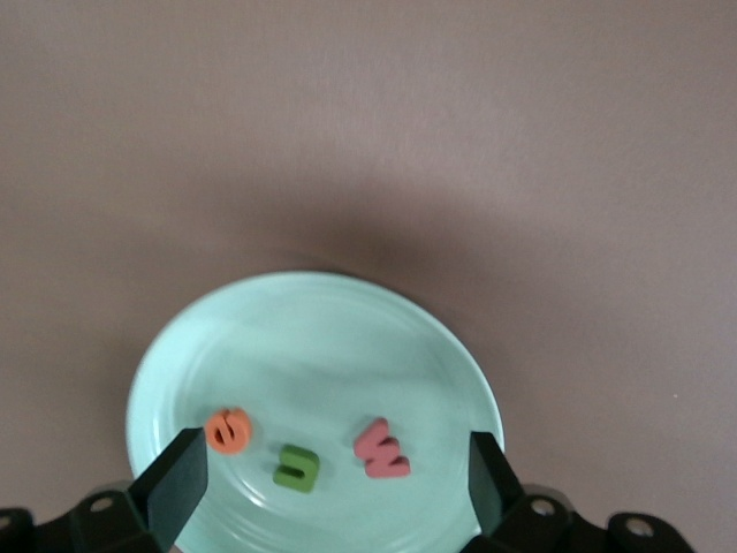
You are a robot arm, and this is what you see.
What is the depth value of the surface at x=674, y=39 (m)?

0.200 m

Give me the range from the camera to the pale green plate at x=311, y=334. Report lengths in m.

0.239 m

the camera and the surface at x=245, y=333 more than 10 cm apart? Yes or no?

yes

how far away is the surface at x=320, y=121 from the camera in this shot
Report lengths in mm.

219 mm

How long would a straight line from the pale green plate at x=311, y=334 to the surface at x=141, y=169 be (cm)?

12.4 cm

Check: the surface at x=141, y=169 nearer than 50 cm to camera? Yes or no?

yes

